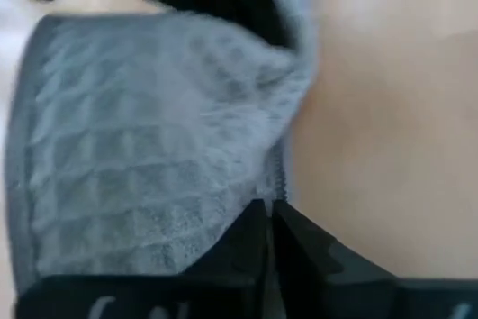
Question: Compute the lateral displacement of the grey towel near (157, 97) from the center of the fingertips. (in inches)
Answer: left 1.7 inches

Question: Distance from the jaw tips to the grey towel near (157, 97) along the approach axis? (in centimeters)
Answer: roughly 1.5 centimeters

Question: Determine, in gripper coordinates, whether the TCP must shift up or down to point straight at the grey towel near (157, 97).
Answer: up

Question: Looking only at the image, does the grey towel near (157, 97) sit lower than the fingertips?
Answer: no

